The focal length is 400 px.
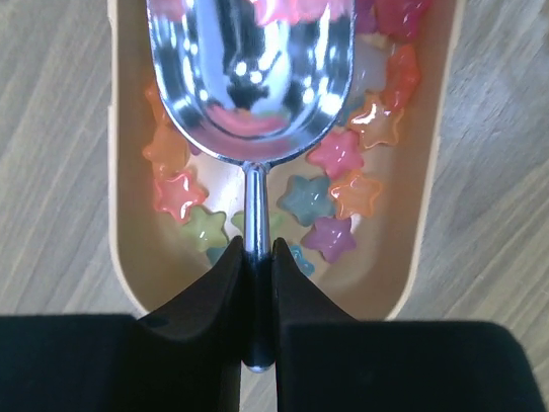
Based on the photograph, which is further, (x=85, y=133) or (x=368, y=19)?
(x=85, y=133)

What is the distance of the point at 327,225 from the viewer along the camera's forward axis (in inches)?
6.78

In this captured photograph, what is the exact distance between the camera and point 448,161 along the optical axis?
0.162m

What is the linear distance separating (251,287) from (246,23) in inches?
3.02

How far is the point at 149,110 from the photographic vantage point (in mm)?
151

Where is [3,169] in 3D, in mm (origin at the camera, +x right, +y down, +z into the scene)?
(-121, -16, 175)

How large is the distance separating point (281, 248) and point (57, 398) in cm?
10.3

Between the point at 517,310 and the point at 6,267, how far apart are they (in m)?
0.238

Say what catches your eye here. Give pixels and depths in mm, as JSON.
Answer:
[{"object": "scoop", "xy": [250, 60], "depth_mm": 120}, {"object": "candies", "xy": [335, 151], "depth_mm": 162}, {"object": "oval tin", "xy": [396, 207], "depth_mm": 166}]

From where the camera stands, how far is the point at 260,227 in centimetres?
13.3

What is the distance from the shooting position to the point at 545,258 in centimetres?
17.0

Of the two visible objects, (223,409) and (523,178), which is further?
(523,178)

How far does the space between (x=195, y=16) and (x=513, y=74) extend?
0.122 m

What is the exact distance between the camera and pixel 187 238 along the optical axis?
0.178 metres

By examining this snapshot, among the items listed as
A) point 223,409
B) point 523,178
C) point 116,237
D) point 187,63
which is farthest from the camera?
point 523,178

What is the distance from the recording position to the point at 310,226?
17.3 centimetres

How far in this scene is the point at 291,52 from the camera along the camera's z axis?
119mm

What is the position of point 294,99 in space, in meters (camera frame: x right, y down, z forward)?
(0.006, -0.034, 0.125)
